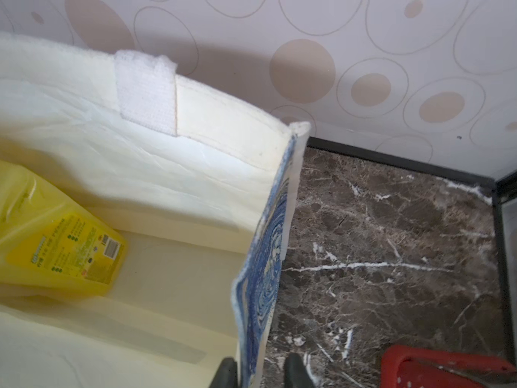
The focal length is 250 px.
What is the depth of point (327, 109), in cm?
44.9
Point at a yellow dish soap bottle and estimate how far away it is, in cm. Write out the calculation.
Location: (36, 234)
Opposite edges: (14, 284), (43, 178)
Size in pixels = √((43 − 14)² + (284 − 178)²) = 110 px
True size ≈ 9.7 cm
Depth = focal length × true size ÷ size in pixels = 250 × 9.7 ÷ 110 = 22.0 cm
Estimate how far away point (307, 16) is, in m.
0.33
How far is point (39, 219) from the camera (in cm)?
23.6
